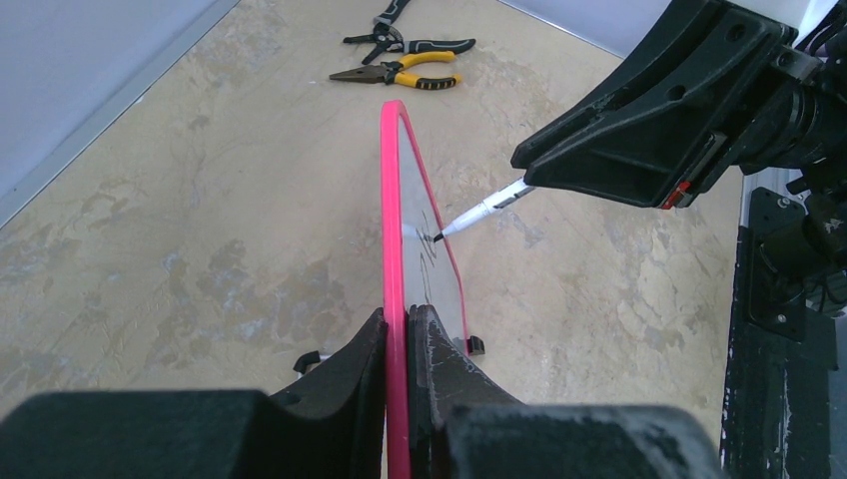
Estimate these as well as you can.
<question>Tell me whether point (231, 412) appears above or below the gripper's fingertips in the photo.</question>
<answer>below</answer>
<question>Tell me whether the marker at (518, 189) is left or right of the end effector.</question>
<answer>right</answer>
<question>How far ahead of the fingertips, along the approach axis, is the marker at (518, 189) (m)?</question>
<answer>0.101 metres</answer>
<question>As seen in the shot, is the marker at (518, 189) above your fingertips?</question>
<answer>yes</answer>
